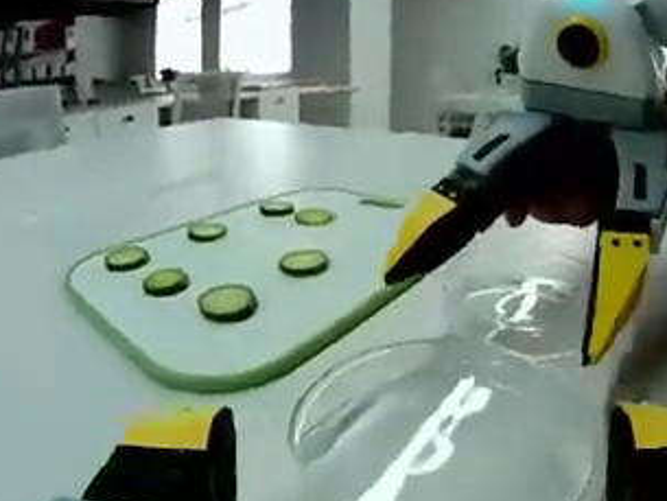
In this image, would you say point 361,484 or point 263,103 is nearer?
point 361,484

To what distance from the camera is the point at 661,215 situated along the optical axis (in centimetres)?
15.8

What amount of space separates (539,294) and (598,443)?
12.9 centimetres

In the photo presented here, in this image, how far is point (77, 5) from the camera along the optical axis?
4.764 metres

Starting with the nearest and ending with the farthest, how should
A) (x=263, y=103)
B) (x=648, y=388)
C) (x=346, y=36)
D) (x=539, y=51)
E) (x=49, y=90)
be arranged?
(x=648, y=388) → (x=539, y=51) → (x=49, y=90) → (x=263, y=103) → (x=346, y=36)

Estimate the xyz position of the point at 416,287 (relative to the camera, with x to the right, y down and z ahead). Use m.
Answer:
(0.050, 0.023, 0.280)

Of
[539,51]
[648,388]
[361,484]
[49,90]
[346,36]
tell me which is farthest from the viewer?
[346,36]

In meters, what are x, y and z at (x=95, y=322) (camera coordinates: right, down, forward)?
(-0.139, 0.045, 0.241)

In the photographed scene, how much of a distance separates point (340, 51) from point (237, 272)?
438.1 cm

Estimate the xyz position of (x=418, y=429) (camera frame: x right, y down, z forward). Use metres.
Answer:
(0.030, 0.070, 0.168)

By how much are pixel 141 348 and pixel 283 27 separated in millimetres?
5641

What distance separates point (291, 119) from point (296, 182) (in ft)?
9.698

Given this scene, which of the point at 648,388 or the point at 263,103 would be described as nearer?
the point at 648,388

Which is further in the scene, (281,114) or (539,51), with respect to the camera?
(281,114)

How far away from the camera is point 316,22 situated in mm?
4300

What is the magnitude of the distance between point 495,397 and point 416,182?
367 mm

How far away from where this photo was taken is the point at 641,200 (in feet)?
0.542

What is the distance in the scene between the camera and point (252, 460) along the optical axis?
157mm

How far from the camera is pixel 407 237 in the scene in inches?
8.36

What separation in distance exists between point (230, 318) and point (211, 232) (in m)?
0.136

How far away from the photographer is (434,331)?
0.769 ft

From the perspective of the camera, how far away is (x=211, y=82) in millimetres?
2758

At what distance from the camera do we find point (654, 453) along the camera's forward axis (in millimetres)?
71
